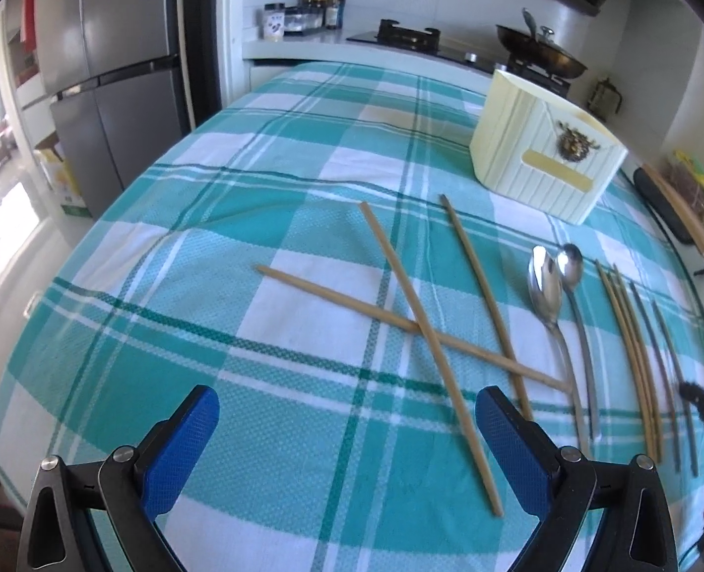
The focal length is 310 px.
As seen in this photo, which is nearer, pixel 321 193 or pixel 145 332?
pixel 145 332

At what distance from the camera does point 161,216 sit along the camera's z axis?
23.1 cm

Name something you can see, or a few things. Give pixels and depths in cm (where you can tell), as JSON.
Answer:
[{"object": "fridge", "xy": [100, 72]}, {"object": "teal plaid tablecloth", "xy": [298, 443], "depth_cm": 14.1}, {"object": "cream ribbed utensil holder", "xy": [542, 146], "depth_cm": 24.8}]

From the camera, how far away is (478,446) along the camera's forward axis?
0.474ft

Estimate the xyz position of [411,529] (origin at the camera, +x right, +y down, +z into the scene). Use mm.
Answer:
(31, 122, 117)

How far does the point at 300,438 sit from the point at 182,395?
7.1 cm

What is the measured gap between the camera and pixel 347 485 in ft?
0.43

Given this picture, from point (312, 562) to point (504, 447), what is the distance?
0.11m

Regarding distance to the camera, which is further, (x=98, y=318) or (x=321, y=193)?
(x=321, y=193)

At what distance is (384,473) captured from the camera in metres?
0.14

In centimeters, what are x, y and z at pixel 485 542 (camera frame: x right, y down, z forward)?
(7.4, 13.7, 11.0)

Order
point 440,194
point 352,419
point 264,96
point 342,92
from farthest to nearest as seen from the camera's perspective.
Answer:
point 342,92, point 264,96, point 440,194, point 352,419

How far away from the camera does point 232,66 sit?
58.5cm

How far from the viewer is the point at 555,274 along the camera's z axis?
212 mm

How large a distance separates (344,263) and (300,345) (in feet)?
0.23

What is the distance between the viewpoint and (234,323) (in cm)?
17.9

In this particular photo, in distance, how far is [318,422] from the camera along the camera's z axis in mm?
149

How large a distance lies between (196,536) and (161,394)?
8.3cm
